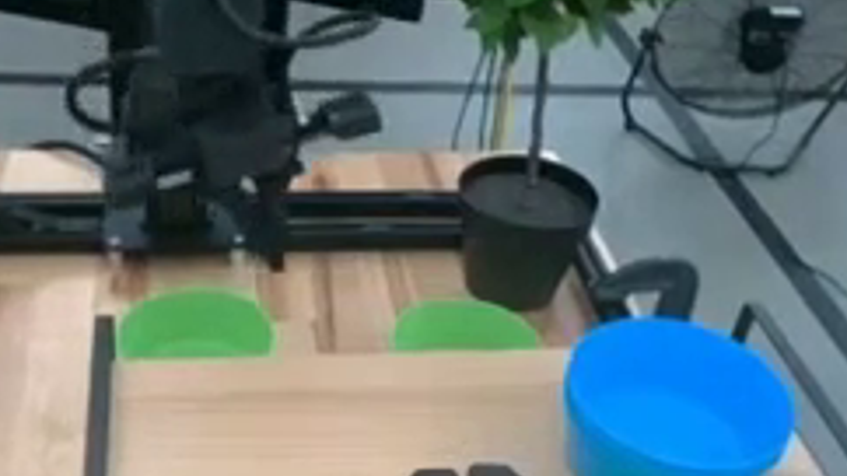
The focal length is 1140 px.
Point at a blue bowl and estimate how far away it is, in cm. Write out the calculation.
Position in the image: (673, 397)
Opposite edges: (568, 423), (792, 423)
Span in the image = 792 − 568 = 224 px
Real span ≈ 11.4 cm
Depth = focal length × real span / span in the image = 1140 × 11.4 / 224 = 58.0 cm
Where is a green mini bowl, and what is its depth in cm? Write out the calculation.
Position in the image: (456, 320)
Opposite edges: (396, 326), (526, 322)
Span in the image = √((526 − 396)² + (326 − 322)²) = 130 px
Real span ≈ 10.6 cm
Depth = focal length × real span / span in the image = 1140 × 10.6 / 130 = 93.0 cm
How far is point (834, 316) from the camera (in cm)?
243.8
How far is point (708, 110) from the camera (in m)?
2.910
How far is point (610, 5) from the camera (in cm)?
76.1
